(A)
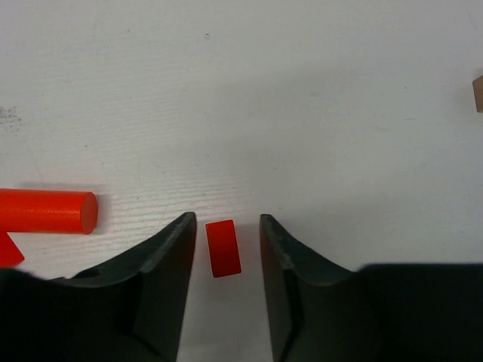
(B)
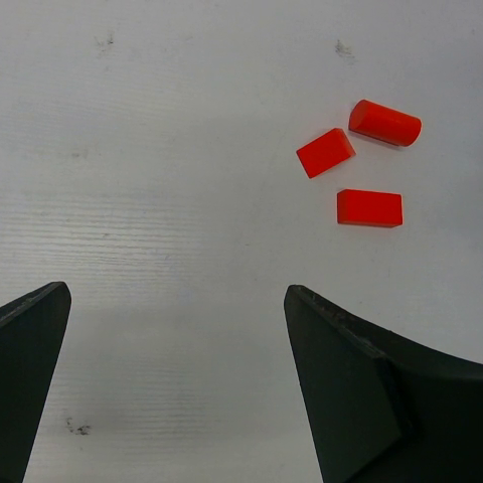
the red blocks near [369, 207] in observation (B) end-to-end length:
2.1 inches
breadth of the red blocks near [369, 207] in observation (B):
1.1 inches
